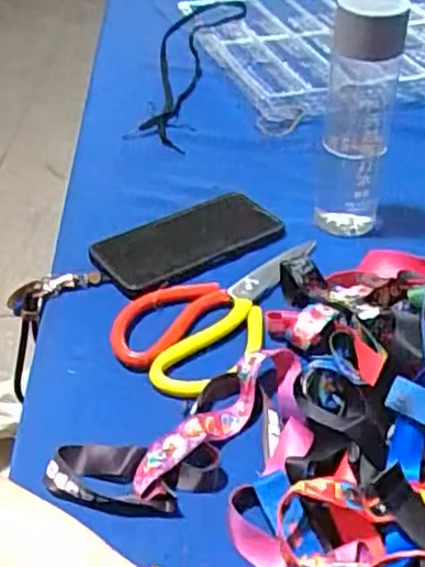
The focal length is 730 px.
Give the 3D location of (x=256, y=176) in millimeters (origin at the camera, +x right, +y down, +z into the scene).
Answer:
(43, -105, 713)

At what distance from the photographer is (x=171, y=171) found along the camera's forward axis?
755 mm

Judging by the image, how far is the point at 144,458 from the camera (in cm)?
44.5

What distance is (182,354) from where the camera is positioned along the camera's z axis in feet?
1.73

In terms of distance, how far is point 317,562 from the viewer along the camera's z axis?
1.263 ft

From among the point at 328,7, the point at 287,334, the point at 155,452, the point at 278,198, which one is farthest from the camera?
the point at 328,7

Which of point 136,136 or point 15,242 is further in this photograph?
point 15,242

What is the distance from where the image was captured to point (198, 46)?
960 mm

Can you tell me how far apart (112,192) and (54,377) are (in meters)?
0.27

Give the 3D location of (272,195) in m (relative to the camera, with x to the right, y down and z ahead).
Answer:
(0.058, -0.084, 0.695)

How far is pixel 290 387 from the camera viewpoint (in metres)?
0.51

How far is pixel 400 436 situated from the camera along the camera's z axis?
0.45m

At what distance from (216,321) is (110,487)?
0.16 metres

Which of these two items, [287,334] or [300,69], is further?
[300,69]

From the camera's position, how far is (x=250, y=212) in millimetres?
672

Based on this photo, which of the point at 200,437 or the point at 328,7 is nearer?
the point at 200,437

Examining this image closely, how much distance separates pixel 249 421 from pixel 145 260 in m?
0.19

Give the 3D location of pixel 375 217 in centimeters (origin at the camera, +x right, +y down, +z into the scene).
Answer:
(15.1, -6.2, 67.4)

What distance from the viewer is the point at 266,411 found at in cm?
48.7

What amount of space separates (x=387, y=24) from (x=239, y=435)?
324 millimetres

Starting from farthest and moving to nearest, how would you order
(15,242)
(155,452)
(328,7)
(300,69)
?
(15,242) > (328,7) > (300,69) > (155,452)

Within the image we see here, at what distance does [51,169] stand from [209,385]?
5.787 ft

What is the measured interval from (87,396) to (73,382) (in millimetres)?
18
